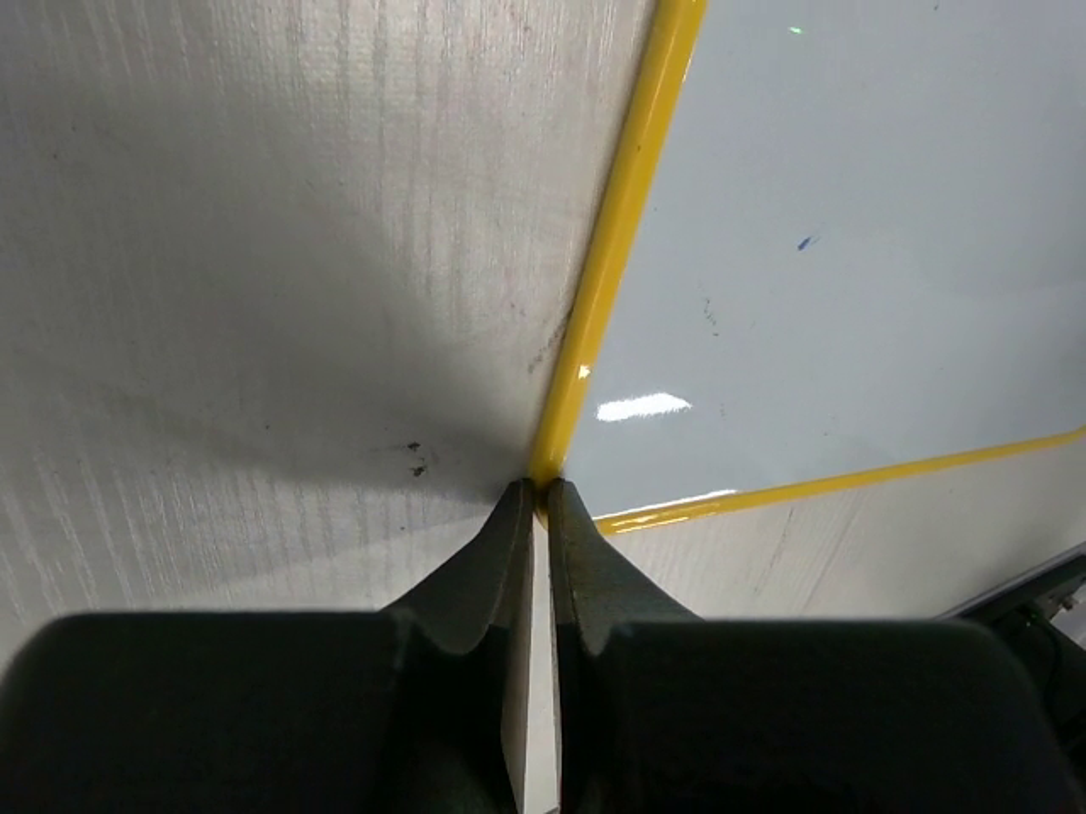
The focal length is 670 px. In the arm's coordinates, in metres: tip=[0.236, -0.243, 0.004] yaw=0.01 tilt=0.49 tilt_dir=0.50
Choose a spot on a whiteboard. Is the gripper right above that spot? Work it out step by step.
Whiteboard: at (850, 255)
Going straight down, the gripper lands at: (508, 491)
Gap right in the picture ≈ 0.085 m
Gap up in the picture ≈ 0.042 m
Picture right, in the arm's axes = (cos(yaw), sin(yaw)) = (cos(0.01), sin(0.01)) = (1.000, 0.010)
Picture up, in the arm's axes = (-sin(yaw), cos(yaw)) = (-0.010, 1.000)
Move = gap right × picture right + gap up × picture up = 0.085 × (1.000, 0.010) + 0.042 × (-0.010, 1.000) = (0.085, 0.043) m
Target = tip + move = (0.236, -0.243) + (0.085, 0.043) = (0.321, -0.200) m
Distance to move = √(0.085² + 0.043²) = 0.095 m
Lined up (within 0.02 m)? 0.095 ≥ 0.02, so no
